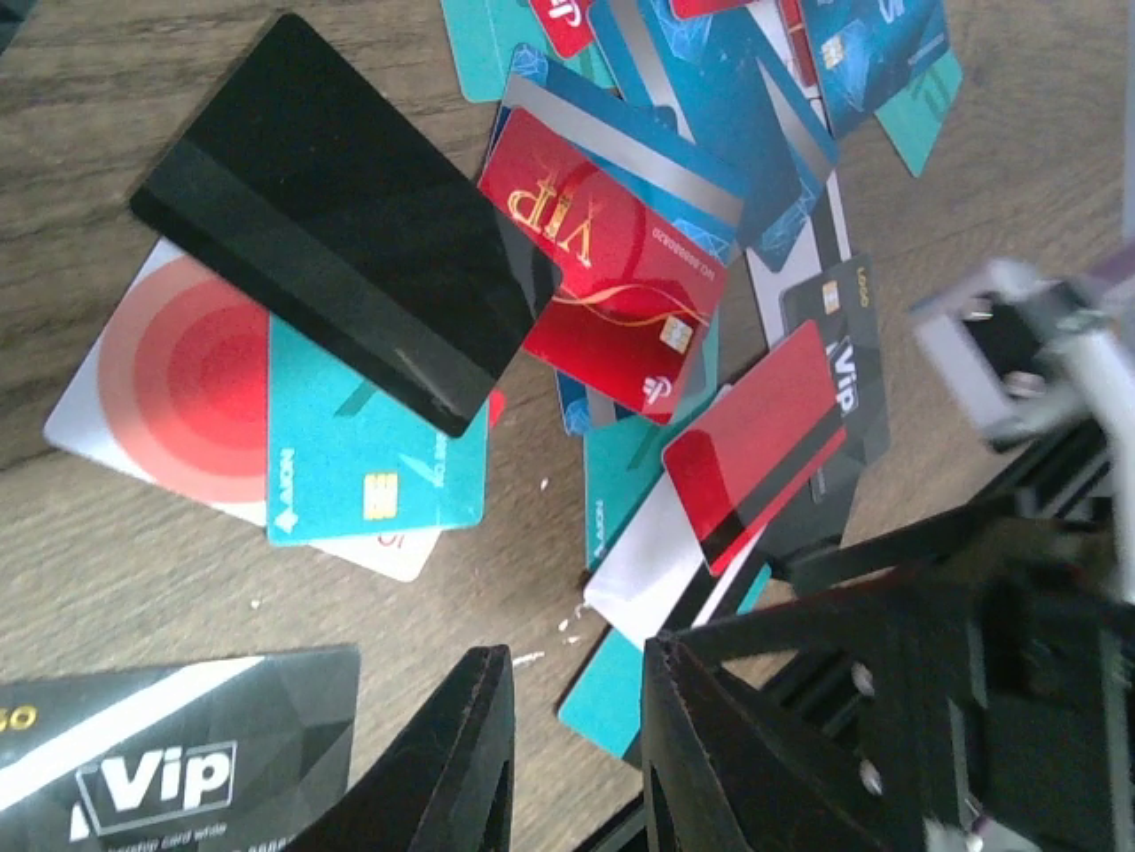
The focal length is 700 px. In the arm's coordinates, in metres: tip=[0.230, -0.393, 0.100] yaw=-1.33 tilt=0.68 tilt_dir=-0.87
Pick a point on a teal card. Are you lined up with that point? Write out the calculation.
Teal card: at (357, 465)
Going straight down, the gripper lands at: (359, 534)
Error right in the picture ≈ 0.000 m
Error up in the picture ≈ 0.016 m
Picture right, in the arm's axes = (cos(yaw), sin(yaw)) = (cos(-1.33), sin(-1.33)) = (0.238, -0.971)
Picture up, in the arm's axes = (-sin(yaw), cos(yaw)) = (0.971, 0.238)
Move = error right × picture right + error up × picture up = 0.000 × (0.238, -0.971) + 0.016 × (0.971, 0.238) = (0.016, 0.004) m
Goal = tip + move = (0.230, -0.393) + (0.016, 0.004) = (0.246, -0.389) m
Distance to move = √(0.016² + 0.004²) = 0.016 m
Lined up (within 0.02 m)? 0.016 < 0.02, so yes
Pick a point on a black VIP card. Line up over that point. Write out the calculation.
Black VIP card: at (837, 297)
Going straight down, the gripper lands at: (359, 534)
Error right in the picture ≈ 0.185 m
Error up in the picture ≈ 0.058 m
Picture right, in the arm's axes = (cos(yaw), sin(yaw)) = (cos(-1.33), sin(-1.33)) = (0.238, -0.971)
Picture up, in the arm's axes = (-sin(yaw), cos(yaw)) = (0.971, 0.238)
Move = error right × picture right + error up × picture up = 0.185 × (0.238, -0.971) + 0.058 × (0.971, 0.238) = (0.100, -0.166) m
Goal = tip + move = (0.230, -0.393) + (0.100, -0.166) = (0.330, -0.559) m
Distance to move = √(0.100² + (-0.166)²) = 0.194 m
Lined up before moving (within 0.02 m)? 0.194 ≥ 0.02, so no
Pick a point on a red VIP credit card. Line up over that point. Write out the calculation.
Red VIP credit card: at (625, 323)
Going straight down, the gripper lands at: (359, 534)
Error right in the picture ≈ 0.080 m
Error up in the picture ≈ 0.048 m
Picture right, in the arm's axes = (cos(yaw), sin(yaw)) = (cos(-1.33), sin(-1.33)) = (0.238, -0.971)
Picture up, in the arm's axes = (-sin(yaw), cos(yaw)) = (0.971, 0.238)
Move = error right × picture right + error up × picture up = 0.080 × (0.238, -0.971) + 0.048 × (0.971, 0.238) = (0.066, -0.066) m
Goal = tip + move = (0.230, -0.393) + (0.066, -0.066) = (0.296, -0.459) m
Distance to move = √(0.066² + (-0.066)²) = 0.093 m
Lined up before moving (within 0.02 m)? 0.093 ≥ 0.02, so no
